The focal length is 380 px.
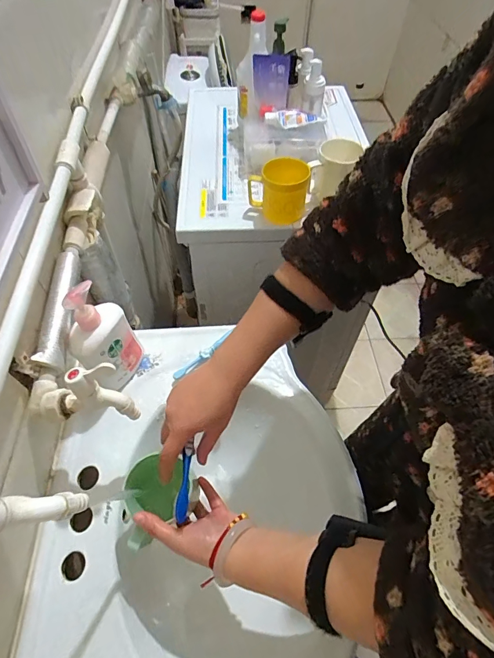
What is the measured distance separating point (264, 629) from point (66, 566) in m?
0.266

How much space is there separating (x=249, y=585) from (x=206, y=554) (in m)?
0.055

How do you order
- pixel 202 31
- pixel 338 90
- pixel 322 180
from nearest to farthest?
pixel 322 180 < pixel 338 90 < pixel 202 31

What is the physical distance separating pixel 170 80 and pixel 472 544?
1.636 meters

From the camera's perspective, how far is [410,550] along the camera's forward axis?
31.6cm

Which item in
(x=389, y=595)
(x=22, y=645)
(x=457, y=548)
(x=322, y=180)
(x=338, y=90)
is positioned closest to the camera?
(x=457, y=548)

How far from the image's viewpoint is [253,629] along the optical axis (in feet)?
1.644

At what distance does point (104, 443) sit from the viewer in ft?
1.893

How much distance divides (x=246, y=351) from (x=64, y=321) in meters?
0.267

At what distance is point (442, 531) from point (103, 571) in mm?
441

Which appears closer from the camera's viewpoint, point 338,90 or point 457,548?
point 457,548

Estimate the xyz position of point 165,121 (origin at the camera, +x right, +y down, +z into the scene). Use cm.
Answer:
(-29.8, -75.7, 140.2)

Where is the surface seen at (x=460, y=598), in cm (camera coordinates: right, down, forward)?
(11.2, 14.1, 20.1)

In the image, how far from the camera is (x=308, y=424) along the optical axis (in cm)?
60.6

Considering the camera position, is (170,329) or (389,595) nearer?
(389,595)

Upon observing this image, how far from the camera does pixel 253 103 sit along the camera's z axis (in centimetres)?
82.6

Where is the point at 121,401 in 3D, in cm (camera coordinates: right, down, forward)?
(-15.5, 9.0, 47.4)

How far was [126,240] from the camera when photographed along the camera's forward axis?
1435mm

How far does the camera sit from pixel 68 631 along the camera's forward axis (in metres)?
0.450

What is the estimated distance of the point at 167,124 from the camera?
55.90 inches

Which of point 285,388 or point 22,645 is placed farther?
point 285,388

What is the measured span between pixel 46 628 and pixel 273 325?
0.444m

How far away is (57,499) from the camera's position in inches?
12.84
